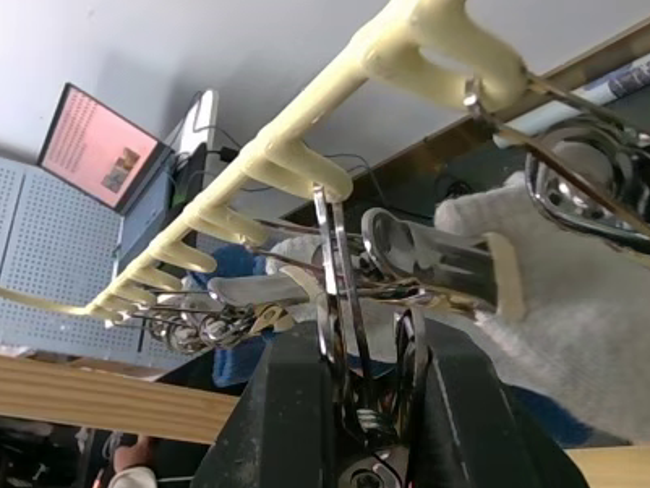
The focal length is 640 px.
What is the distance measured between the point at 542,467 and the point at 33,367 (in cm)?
51.7

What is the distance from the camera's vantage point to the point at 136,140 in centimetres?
129.2

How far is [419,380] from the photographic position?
3.30 inches

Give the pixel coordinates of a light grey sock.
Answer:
(628, 355)

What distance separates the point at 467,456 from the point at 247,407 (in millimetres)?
26

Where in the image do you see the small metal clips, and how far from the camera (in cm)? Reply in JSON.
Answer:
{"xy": [363, 368], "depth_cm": 9.0}

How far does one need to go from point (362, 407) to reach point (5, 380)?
19.22 inches

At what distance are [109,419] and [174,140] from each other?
34.59 inches

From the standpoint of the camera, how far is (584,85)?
4.079 ft

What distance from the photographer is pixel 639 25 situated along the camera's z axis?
109.4cm

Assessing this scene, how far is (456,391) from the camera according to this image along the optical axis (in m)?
0.075

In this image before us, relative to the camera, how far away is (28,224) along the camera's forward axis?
5.361 feet

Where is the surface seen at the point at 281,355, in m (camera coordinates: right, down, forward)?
(-0.006, 0.015, 0.082)

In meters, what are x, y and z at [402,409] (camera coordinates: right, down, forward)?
(0.011, 0.023, 0.086)

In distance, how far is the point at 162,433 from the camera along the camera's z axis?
21.80 inches

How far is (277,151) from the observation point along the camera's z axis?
0.099m
